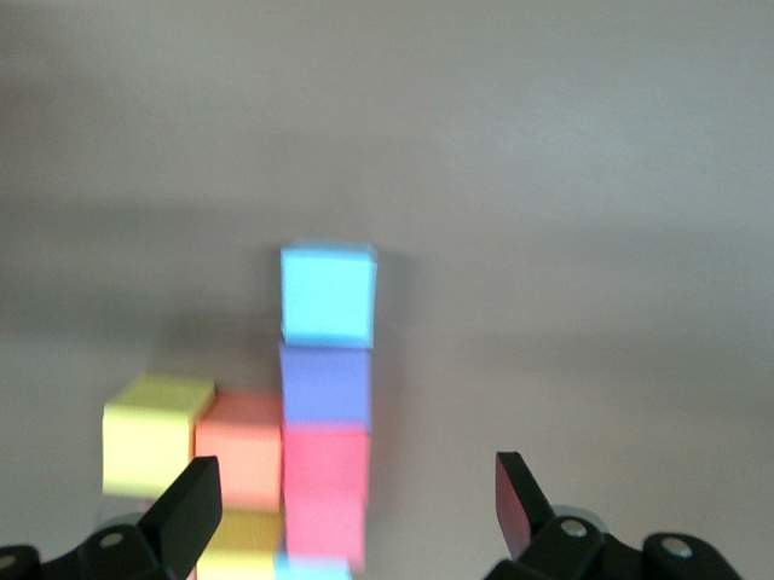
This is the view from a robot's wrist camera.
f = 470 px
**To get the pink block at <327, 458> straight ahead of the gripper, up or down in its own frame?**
down

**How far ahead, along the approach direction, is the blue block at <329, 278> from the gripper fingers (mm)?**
149

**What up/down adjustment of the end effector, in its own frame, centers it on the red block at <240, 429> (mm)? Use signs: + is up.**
-61

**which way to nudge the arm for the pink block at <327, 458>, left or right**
left

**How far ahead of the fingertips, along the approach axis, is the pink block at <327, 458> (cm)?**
16.9

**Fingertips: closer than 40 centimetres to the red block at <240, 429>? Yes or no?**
Yes.

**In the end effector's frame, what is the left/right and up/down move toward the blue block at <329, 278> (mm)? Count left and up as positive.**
(27, 52)

